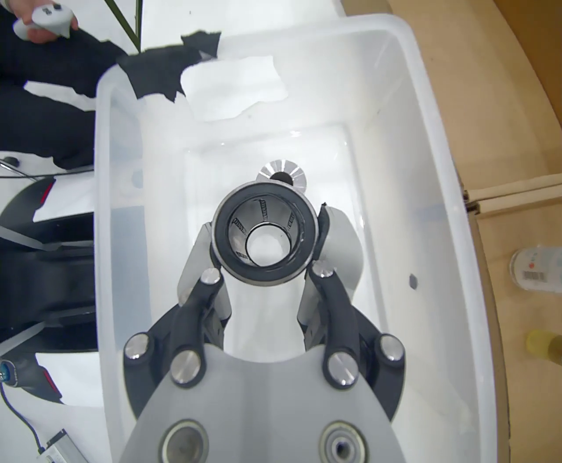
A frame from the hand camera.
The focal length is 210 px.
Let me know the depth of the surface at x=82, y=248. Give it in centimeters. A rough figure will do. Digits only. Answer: 51
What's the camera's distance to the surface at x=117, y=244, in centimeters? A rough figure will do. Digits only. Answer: 12
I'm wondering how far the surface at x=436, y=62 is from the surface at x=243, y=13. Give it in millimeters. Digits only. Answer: 230
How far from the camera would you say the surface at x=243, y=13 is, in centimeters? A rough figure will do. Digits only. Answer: 24
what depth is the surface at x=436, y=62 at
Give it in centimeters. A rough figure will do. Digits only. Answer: 21
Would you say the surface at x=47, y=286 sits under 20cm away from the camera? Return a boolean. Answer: false
